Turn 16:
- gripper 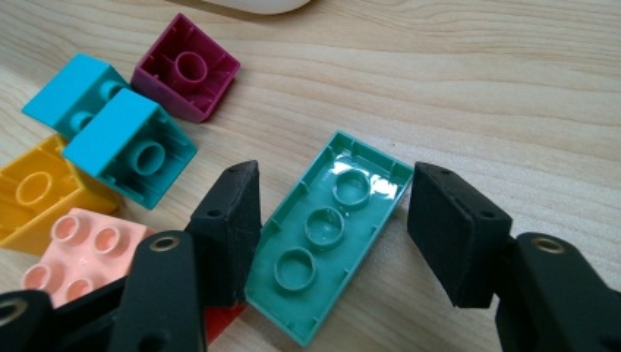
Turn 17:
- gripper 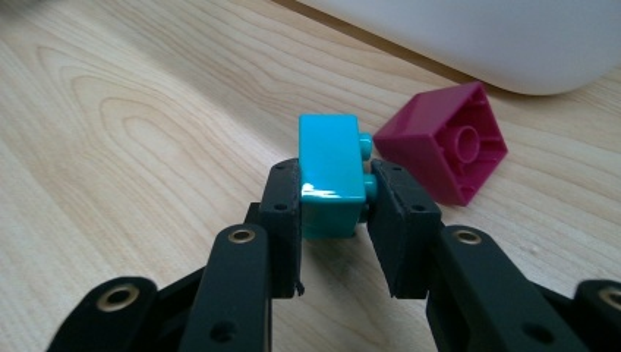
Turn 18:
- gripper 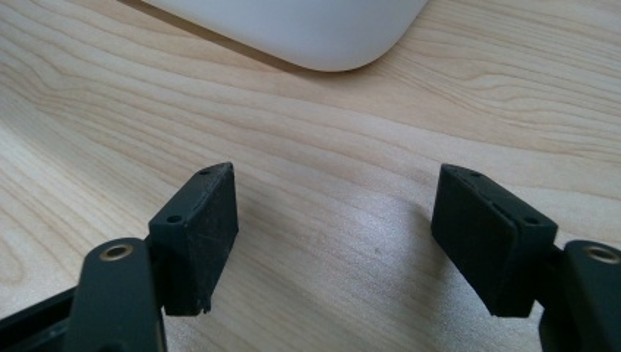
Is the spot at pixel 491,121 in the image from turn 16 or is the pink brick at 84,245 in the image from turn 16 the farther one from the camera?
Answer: the spot at pixel 491,121 in the image from turn 16
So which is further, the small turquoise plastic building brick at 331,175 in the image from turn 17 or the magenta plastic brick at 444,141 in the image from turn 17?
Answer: the magenta plastic brick
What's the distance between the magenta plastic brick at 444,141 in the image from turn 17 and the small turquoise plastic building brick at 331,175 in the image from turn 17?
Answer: 0.047 meters
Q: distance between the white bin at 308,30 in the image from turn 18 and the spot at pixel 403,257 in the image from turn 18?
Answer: 0.083 meters
